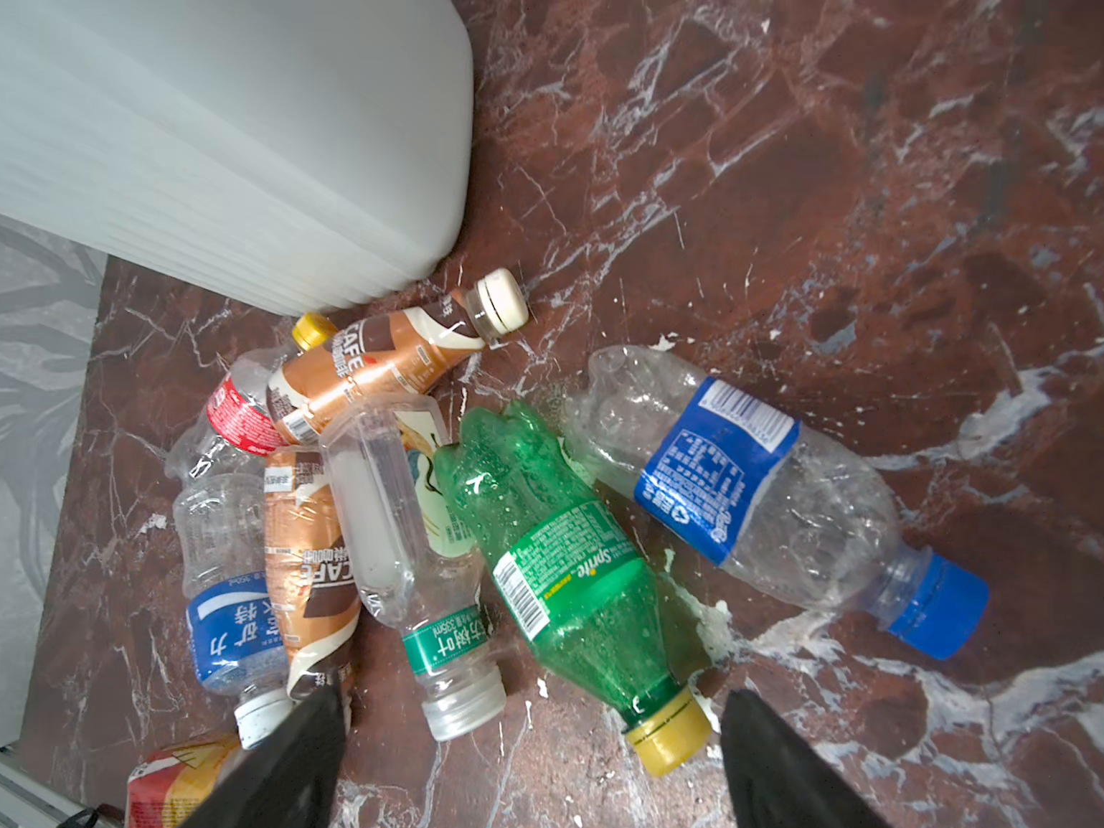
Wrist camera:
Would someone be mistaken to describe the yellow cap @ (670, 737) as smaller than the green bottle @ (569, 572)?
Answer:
no
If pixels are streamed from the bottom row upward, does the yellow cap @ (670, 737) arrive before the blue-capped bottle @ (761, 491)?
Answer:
yes
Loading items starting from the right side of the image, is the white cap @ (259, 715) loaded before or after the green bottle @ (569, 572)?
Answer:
after
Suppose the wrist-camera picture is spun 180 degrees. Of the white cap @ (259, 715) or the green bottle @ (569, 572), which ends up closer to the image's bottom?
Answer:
the green bottle
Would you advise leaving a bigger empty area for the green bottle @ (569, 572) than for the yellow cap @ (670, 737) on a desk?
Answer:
yes
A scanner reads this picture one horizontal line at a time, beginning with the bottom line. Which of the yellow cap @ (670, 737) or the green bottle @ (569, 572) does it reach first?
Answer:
the yellow cap
